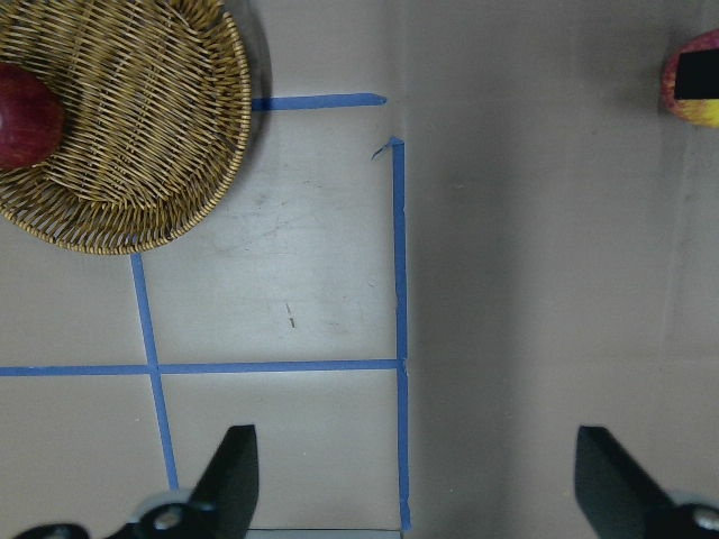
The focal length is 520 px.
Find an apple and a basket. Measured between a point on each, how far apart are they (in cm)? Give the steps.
Apple: pixel (30, 111), depth ≈ 37.3 cm
Basket: pixel (148, 75), depth ≈ 41.3 cm
Offset across the image ≈ 8.0 cm
Depth offset = 41.3 - 37.3 = 4.0 cm
Straight-line distance = √(offset across the image² + depth offset²) = √(8.0² + 4.0²) = 8.9 cm
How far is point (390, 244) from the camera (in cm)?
45.2
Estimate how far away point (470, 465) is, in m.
0.513
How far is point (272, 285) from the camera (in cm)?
46.6
